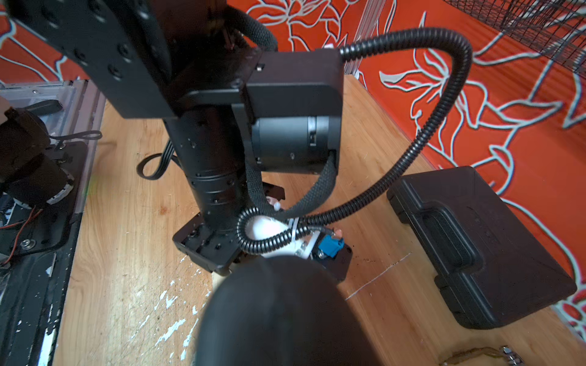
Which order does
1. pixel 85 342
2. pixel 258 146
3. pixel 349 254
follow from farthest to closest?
pixel 85 342, pixel 349 254, pixel 258 146

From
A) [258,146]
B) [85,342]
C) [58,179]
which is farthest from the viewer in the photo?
[58,179]

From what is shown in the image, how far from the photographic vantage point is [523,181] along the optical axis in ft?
1.265

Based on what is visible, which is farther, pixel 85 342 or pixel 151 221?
pixel 151 221

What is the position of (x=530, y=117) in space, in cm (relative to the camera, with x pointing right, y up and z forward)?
(43.2, 10.0, 36.3)

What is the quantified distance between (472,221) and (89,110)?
788 millimetres

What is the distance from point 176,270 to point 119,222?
12.6 centimetres

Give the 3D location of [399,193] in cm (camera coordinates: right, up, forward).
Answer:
(21.5, -2.7, 39.3)

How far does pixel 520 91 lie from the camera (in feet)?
1.208

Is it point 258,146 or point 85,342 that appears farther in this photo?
point 85,342

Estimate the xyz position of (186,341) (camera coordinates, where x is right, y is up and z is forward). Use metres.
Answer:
(-0.128, -0.194, 0.261)

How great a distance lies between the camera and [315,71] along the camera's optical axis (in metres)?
0.107

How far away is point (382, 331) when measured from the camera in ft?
0.974

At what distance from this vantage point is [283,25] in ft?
1.898

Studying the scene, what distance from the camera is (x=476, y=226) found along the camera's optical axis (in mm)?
343

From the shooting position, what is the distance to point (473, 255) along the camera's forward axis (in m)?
0.316

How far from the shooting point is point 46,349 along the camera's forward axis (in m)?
0.242

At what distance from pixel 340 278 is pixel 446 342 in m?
0.287

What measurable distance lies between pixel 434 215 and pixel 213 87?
0.407 m

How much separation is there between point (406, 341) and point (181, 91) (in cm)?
39.4

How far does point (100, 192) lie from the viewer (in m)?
0.354

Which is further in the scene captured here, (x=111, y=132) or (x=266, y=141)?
(x=111, y=132)

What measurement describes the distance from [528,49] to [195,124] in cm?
55.0
